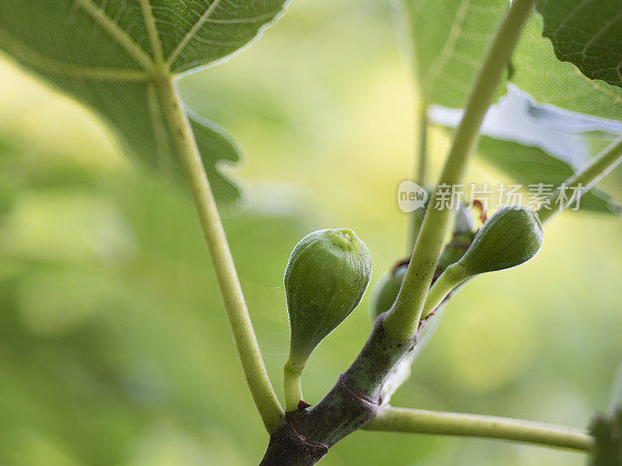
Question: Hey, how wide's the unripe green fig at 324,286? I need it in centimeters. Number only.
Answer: 1.7

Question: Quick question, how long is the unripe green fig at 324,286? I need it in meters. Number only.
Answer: 0.030

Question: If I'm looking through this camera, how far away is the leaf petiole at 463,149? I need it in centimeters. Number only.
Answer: 22.4

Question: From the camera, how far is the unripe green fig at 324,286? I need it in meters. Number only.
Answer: 0.235

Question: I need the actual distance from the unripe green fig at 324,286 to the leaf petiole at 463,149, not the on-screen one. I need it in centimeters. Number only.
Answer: 4.0

